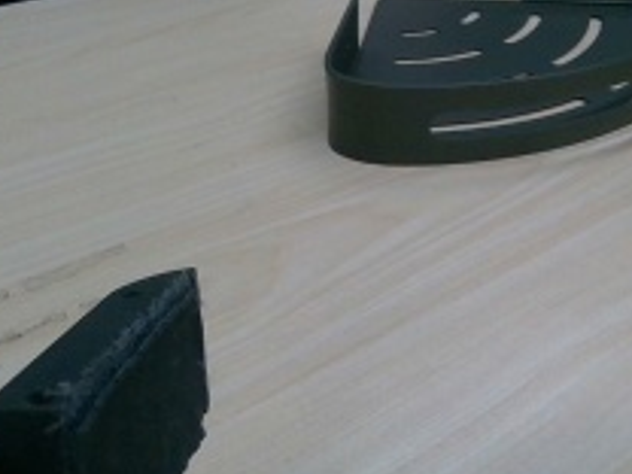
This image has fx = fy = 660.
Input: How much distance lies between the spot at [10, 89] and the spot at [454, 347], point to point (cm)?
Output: It's about 30.4 centimeters.
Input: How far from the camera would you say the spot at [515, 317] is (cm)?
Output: Roughly 23.3 centimeters from the viewpoint.
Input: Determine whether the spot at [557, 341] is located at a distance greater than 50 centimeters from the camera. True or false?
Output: false
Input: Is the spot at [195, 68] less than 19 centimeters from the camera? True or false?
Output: false
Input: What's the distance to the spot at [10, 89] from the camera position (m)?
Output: Roughly 0.399 meters.
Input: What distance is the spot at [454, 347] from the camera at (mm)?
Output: 225 millimeters, roughly.
